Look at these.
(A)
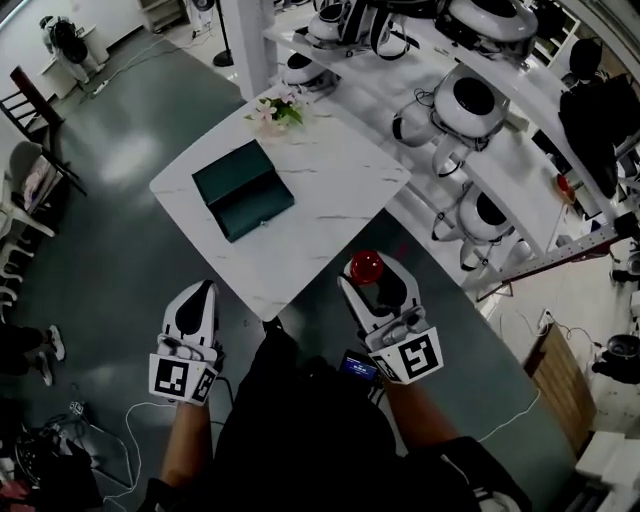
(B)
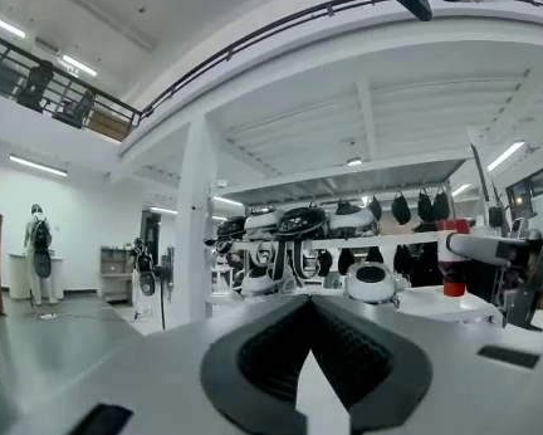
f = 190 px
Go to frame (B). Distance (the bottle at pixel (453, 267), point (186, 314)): 5.7 feet
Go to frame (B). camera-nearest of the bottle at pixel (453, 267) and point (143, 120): the bottle at pixel (453, 267)
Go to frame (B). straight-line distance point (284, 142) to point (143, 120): 9.8 feet
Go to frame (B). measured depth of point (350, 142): 8.4 feet
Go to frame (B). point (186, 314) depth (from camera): 4.7 feet
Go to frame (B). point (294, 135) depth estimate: 8.2 feet
